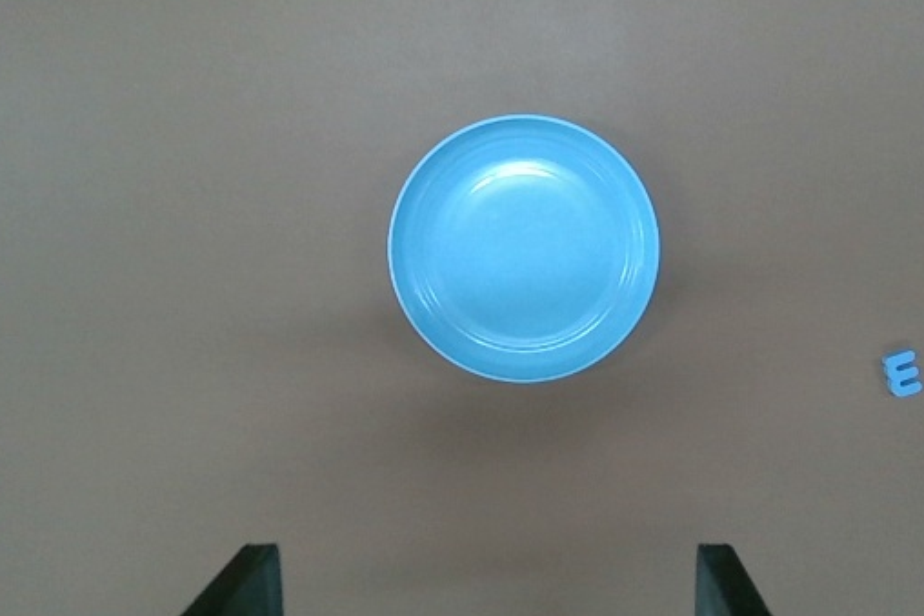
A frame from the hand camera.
How far forward of the tool tip is the blue plate near column 522, row 238, along the tool axis in inches? 14.8 inches
Gripper-frame vertical error to the blue plate near column 522, row 238 in inches? 2.8 inches up
